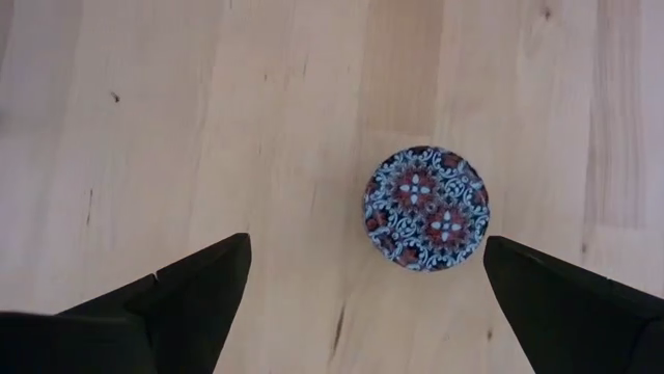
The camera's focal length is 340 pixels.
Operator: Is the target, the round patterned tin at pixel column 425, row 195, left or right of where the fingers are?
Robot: right
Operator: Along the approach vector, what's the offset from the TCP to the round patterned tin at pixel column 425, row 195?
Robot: about 5.7 cm
